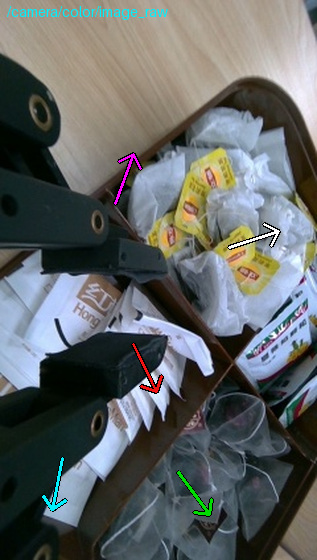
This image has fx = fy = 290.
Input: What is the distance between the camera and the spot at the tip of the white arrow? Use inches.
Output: Roughly 7.0 inches
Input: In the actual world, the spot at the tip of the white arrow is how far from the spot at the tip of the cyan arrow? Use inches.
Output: Roughly 7.8 inches
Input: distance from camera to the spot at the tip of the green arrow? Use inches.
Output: Roughly 6.9 inches
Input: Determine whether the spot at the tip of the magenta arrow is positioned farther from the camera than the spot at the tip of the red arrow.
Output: Yes
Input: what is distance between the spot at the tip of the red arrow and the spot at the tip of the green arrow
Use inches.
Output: Roughly 3.5 inches
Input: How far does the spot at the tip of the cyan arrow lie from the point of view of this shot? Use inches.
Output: Roughly 5.8 inches
